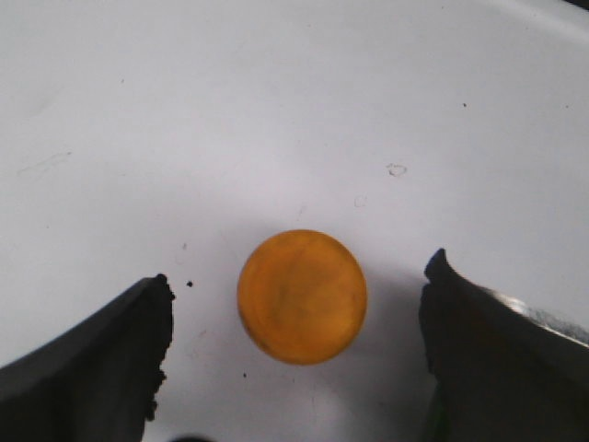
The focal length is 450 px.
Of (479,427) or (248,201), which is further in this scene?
(248,201)

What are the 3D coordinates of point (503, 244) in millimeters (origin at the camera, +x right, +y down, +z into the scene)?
(98, 21, 213)

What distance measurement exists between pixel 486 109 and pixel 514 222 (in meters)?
0.06

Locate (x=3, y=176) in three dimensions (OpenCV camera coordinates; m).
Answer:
(-0.132, -0.011, 0.206)

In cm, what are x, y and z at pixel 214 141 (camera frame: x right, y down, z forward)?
(-3.8, -2.8, 21.4)

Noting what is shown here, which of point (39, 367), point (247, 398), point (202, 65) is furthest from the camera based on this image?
point (202, 65)

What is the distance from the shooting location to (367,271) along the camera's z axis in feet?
0.68

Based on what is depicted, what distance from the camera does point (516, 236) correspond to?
0.21m

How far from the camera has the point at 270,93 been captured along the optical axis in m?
0.22

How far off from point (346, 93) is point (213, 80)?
0.07 m

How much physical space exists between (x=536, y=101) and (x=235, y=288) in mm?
172

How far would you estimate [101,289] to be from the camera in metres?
0.20

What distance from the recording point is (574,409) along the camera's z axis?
2.62 inches

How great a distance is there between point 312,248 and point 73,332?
0.07m

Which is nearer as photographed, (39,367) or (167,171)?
(39,367)

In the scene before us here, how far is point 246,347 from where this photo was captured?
200 millimetres

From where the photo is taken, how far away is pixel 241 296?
5.21 inches

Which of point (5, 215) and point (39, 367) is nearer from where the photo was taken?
point (39, 367)

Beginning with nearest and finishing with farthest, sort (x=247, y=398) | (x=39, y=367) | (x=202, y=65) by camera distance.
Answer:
(x=39, y=367) → (x=247, y=398) → (x=202, y=65)

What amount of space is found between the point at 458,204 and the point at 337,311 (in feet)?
0.36

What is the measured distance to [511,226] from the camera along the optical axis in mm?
215

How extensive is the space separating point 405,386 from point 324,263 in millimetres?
99

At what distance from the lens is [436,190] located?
0.22 m
